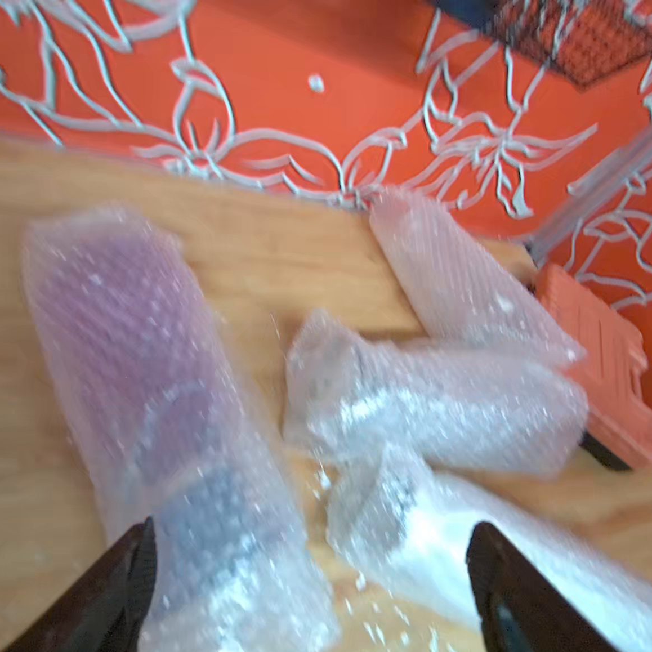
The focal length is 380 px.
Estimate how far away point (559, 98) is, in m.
0.550
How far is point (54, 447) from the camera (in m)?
0.268
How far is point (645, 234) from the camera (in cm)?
64.4
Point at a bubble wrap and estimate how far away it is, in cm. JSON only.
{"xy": [479, 409], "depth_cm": 31.4}
